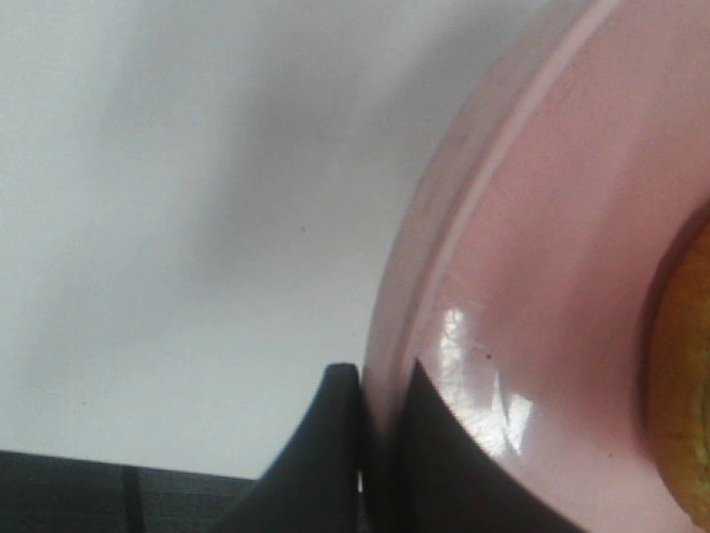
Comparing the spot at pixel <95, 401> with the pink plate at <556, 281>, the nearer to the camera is the pink plate at <556, 281>.
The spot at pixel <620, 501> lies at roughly 6 inches from the camera.
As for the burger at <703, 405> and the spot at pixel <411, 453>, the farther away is the burger at <703, 405>.
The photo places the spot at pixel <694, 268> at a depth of 6 inches.
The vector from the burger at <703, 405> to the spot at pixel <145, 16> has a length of 7 inches.
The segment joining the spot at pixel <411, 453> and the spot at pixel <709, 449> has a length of 4 inches.
